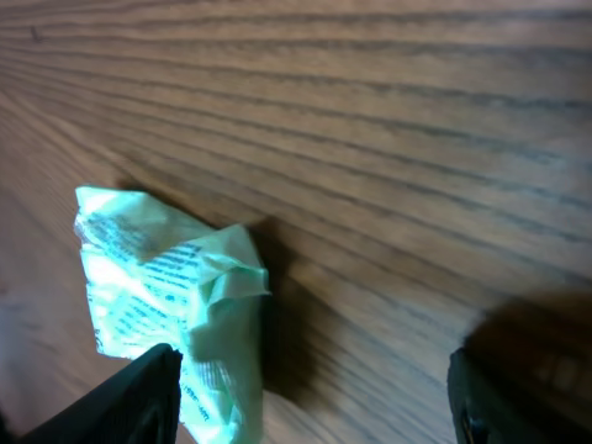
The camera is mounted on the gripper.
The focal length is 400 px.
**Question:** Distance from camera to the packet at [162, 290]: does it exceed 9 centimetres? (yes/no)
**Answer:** Yes.

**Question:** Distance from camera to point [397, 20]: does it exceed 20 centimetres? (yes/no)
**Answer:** No.

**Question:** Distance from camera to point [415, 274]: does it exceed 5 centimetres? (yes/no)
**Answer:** Yes.

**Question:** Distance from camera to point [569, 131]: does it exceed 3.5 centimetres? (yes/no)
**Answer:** Yes.

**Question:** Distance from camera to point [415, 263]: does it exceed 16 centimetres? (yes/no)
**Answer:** No.

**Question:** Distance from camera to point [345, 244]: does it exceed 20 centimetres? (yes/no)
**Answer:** No.

